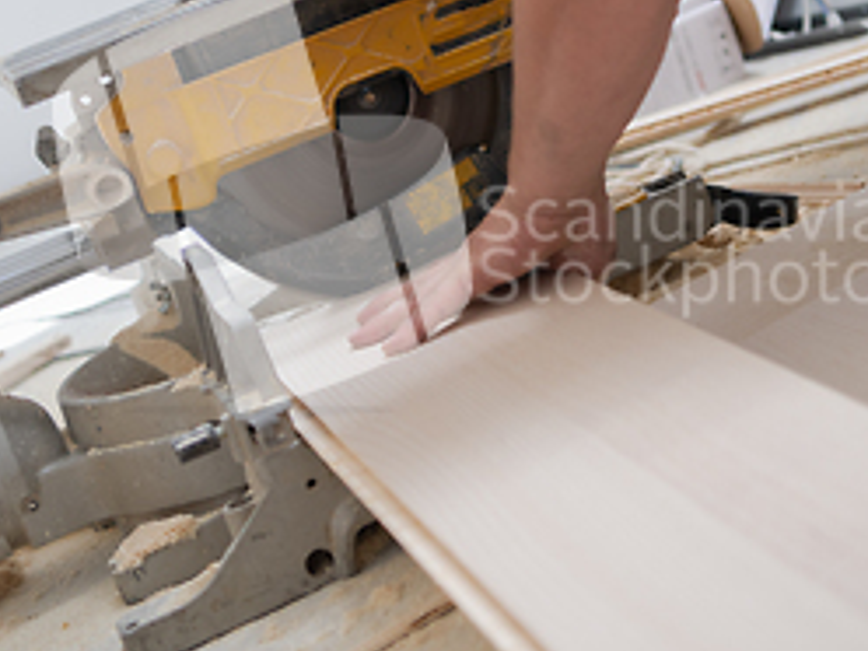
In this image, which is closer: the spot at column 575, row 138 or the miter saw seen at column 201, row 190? spot at column 575, row 138
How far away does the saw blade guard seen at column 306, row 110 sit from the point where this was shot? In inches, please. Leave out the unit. 37.6
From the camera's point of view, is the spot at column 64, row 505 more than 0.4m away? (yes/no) Yes.
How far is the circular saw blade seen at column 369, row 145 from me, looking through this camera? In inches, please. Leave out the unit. 40.9
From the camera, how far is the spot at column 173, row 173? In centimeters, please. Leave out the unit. 92.4
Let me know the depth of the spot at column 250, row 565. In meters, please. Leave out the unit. 0.770
